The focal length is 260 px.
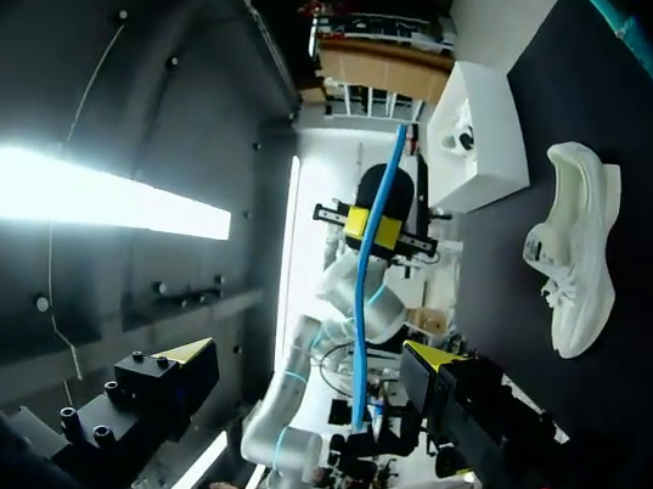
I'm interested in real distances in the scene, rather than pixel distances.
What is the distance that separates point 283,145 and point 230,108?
1.604m

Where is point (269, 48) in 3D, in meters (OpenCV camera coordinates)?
(-0.890, -3.310, 3.319)

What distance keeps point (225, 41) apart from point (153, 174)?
2.233 metres

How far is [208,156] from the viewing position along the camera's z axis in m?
3.359

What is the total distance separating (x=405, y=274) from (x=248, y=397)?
14.865ft

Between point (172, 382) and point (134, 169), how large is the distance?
111.92 inches

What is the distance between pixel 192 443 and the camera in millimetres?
2971

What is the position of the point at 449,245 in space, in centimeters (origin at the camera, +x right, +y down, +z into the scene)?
(83.7, -0.2, 161.5)

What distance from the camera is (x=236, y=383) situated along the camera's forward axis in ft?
15.787

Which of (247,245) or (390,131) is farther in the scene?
(247,245)

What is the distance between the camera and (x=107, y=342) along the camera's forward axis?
1565 mm

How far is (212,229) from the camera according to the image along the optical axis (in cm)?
230.7

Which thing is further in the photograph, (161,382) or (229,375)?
(229,375)

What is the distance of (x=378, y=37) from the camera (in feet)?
8.017

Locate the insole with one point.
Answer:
[361,320]

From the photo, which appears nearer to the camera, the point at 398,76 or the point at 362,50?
the point at 362,50

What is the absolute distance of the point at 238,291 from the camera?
15.014ft

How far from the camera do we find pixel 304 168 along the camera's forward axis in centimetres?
504.6
